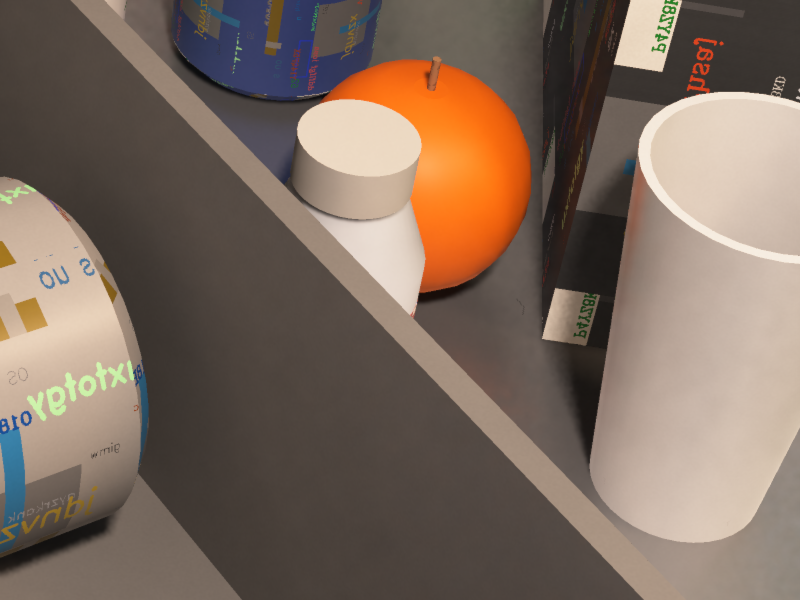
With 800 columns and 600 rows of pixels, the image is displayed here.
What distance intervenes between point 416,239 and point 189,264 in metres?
0.057

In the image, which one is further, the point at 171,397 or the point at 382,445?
the point at 171,397

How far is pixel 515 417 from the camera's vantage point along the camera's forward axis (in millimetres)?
692

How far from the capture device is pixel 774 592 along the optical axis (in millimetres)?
656

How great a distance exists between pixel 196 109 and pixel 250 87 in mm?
202

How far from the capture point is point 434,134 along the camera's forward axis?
68.5cm

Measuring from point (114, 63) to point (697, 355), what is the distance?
161mm

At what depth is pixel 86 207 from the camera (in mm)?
627

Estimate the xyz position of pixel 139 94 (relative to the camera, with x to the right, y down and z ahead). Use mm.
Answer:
(-62, -49, 586)

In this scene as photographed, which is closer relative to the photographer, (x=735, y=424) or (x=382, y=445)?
(x=382, y=445)

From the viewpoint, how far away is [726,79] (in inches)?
25.82

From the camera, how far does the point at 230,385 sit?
1.942ft

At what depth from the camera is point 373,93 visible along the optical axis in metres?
0.694

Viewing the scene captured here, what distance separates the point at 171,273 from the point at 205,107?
0.046 metres

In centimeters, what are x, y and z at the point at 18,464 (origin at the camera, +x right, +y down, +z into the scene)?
(-8.7, 3.8, 56.5)

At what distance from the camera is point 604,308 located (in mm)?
709

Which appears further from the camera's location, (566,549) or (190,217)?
(190,217)
